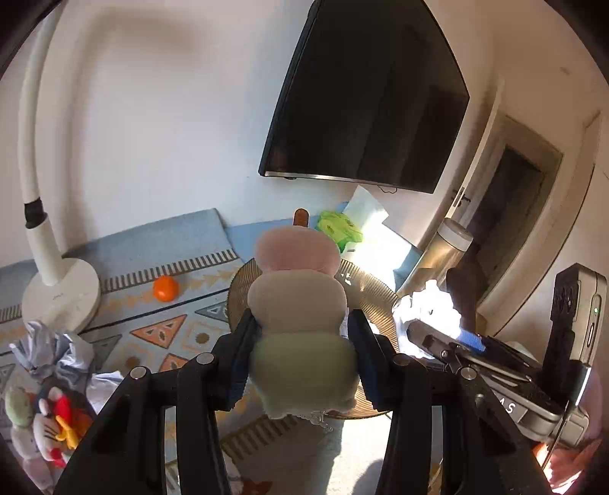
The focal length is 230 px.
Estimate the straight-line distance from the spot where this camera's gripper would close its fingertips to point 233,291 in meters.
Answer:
0.14

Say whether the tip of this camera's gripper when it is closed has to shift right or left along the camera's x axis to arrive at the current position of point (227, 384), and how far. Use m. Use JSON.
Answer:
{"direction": "left", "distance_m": 0.024}

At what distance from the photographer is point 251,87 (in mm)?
311

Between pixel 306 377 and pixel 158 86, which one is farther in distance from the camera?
pixel 158 86

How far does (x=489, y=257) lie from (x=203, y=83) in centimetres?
362.0

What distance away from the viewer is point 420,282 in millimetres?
407

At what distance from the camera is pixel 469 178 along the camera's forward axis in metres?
1.29

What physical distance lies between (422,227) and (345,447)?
168.2cm

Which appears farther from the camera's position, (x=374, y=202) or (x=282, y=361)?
(x=374, y=202)

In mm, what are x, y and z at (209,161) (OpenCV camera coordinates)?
(-159, -159, 358)

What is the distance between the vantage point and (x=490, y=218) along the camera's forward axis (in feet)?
8.31

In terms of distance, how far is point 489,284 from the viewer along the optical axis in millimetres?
2219

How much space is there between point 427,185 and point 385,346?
96.2 centimetres

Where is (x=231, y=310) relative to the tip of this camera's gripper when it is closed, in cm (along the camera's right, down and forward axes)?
(-7.2, 2.3, 9.8)

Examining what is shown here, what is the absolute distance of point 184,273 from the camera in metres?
0.34

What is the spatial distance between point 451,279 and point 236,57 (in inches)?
17.64

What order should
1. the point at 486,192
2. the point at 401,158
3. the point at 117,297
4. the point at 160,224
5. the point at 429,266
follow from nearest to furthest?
the point at 117,297 → the point at 160,224 → the point at 429,266 → the point at 401,158 → the point at 486,192

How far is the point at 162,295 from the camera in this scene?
26.6cm

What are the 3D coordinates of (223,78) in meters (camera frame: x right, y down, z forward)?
(-0.122, -0.270, 0.271)

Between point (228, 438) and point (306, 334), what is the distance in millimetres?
192

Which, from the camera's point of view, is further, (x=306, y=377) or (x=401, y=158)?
(x=401, y=158)

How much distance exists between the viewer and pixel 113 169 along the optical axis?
248 millimetres

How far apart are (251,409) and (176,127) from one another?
0.39 meters

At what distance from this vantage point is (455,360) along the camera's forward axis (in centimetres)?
11.9

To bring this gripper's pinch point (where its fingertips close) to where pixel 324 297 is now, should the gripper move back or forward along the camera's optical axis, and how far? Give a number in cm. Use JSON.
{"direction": "back", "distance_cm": 2.5}

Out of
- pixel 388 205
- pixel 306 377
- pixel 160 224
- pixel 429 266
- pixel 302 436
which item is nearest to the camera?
pixel 306 377

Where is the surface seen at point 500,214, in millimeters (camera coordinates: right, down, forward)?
(2805, -563, 2391)
